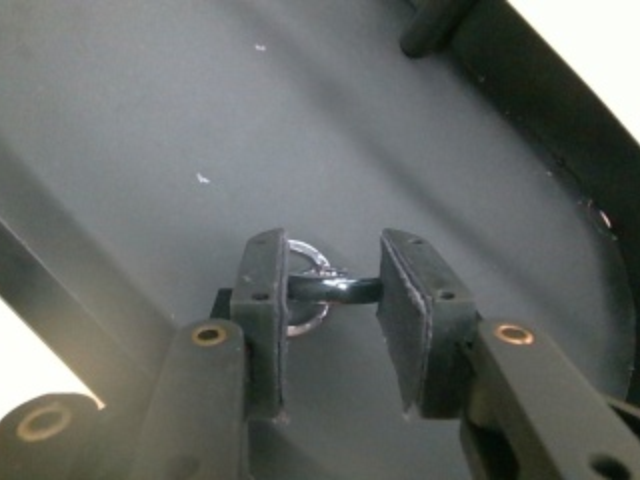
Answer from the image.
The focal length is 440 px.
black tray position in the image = column 521, row 129
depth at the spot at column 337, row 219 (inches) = 5.8
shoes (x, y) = No shoes visible.
